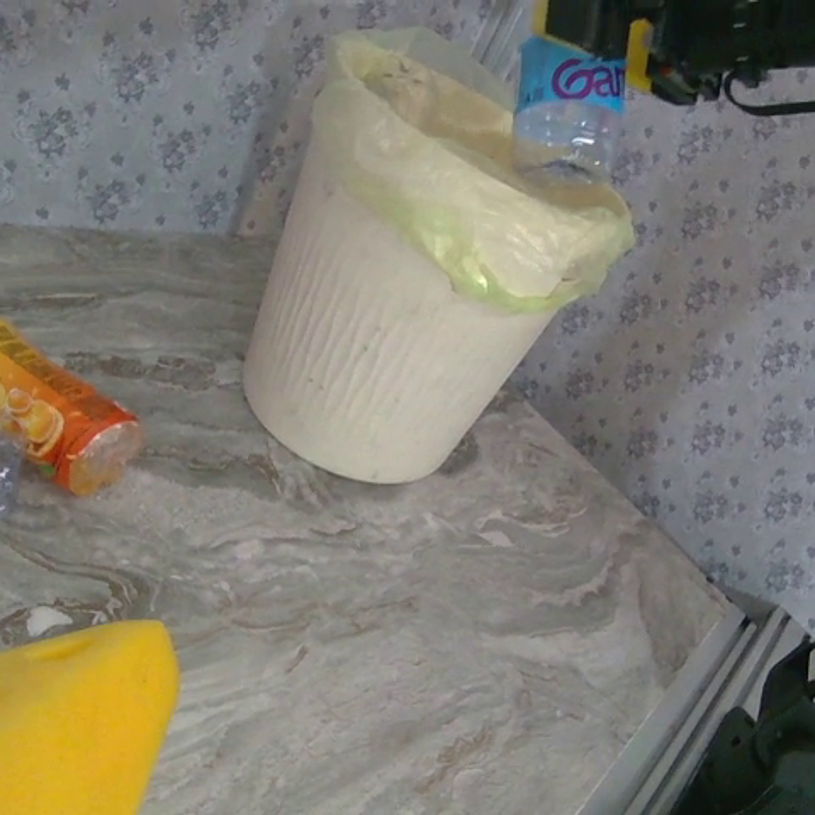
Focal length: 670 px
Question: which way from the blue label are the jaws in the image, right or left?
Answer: left

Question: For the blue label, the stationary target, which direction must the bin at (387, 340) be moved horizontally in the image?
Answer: right

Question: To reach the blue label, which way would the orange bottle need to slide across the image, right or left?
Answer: right

